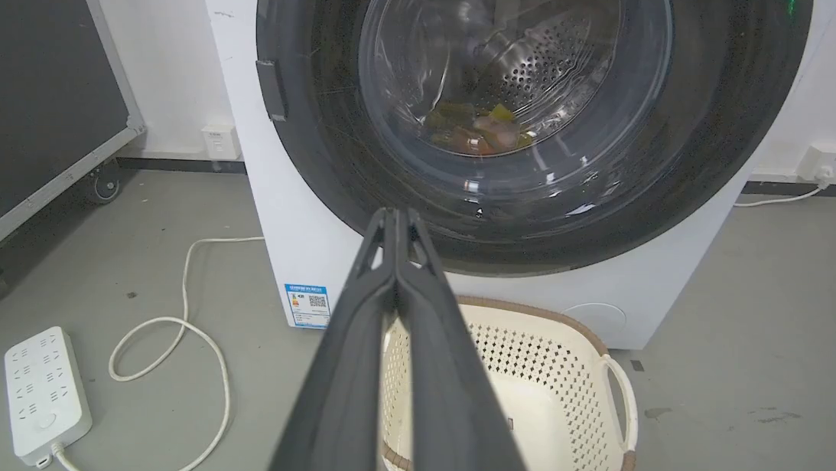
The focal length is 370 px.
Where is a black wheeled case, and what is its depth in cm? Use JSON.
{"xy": [7, 83], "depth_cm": 71.5}
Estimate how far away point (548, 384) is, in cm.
57.8
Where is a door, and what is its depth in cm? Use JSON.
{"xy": [312, 129], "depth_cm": 40.8}
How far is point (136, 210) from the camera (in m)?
1.023
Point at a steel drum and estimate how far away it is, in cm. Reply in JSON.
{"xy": [534, 67], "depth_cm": 41.3}
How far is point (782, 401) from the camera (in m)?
0.565
